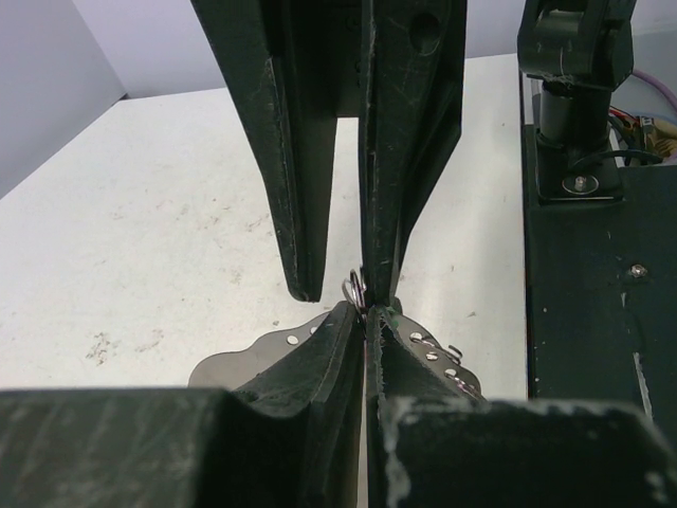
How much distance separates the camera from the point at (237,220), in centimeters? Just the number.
50.0
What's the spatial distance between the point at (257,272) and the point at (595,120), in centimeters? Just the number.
33.9
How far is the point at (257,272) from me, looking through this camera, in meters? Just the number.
0.430
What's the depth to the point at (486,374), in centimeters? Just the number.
29.6
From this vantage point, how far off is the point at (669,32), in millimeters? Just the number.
568
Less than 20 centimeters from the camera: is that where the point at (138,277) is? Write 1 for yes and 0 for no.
0
